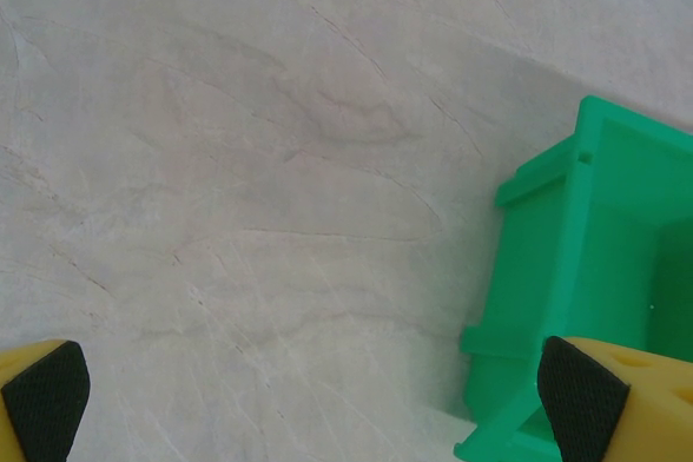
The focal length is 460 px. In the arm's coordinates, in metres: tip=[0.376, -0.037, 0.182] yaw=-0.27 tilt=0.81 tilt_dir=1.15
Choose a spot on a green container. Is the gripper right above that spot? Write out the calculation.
Green container: pixel (594, 257)
Where the gripper would land: (263, 358)
Offset right in the image ≈ 0.202 m
Offset up in the image ≈ 0.056 m
Image right, in the arm's axes = (cos(yaw), sin(yaw)) = (cos(-0.27), sin(-0.27)) = (0.964, -0.267)
Image up, in the arm's axes = (-sin(yaw), cos(yaw)) = (0.267, 0.964)
Move = offset right × image right + offset up × image up = 0.202 × (0.964, -0.267) + 0.056 × (0.267, 0.964) = (0.210, 0.000) m
Target = tip + move = (0.376, -0.037) + (0.210, 0.000) = (0.586, -0.037) m
Distance to move = √(0.210² + 0.000²) = 0.210 m
Lined up (within 0.02 m)? 0.210 ≥ 0.02, so no
